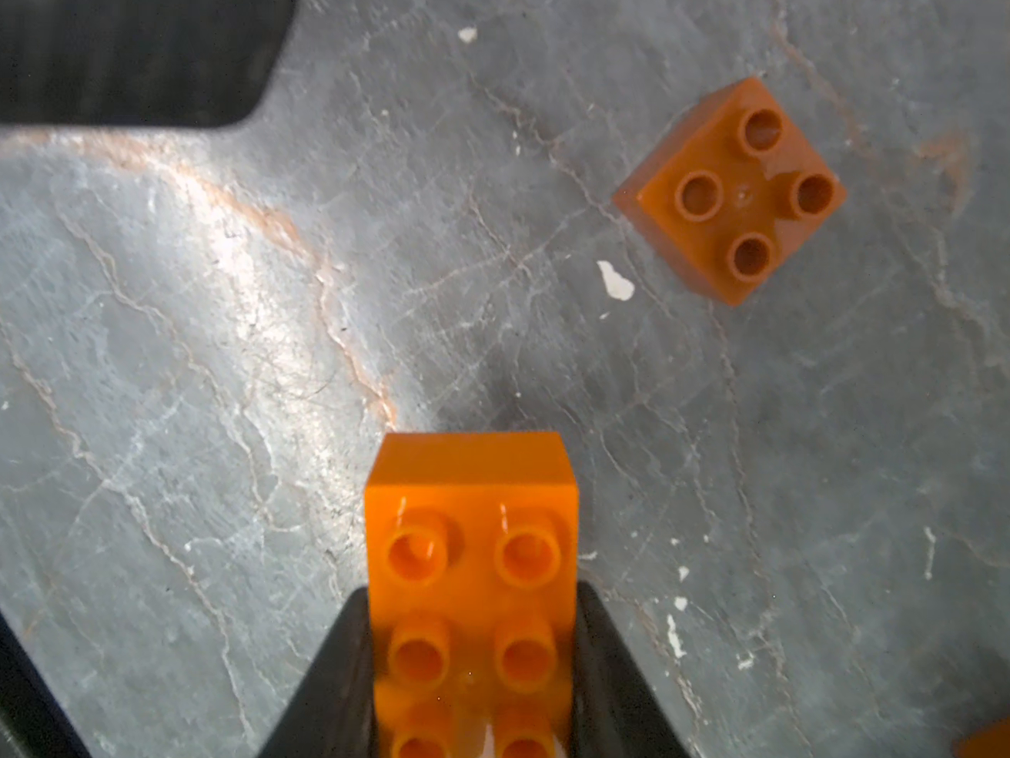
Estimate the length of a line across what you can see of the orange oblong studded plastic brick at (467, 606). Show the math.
Real span ≈ 3.1 cm
Opposite edges: (369, 606), (575, 606)
Span in pixels = 575 - 369 = 206 px
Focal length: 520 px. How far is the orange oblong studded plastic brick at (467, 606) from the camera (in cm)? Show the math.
Distance from the camera = focal length * real span / span in pixels = 520 * 3.1 / 206 = 7.8 cm
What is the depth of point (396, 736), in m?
0.079
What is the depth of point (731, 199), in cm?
10.6
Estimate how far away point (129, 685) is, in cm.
15.0
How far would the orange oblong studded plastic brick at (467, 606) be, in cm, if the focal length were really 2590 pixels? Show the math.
Distance from the camera = focal length * real span / span in pixels = 2590 * 3.1 / 206 = 39.0 cm
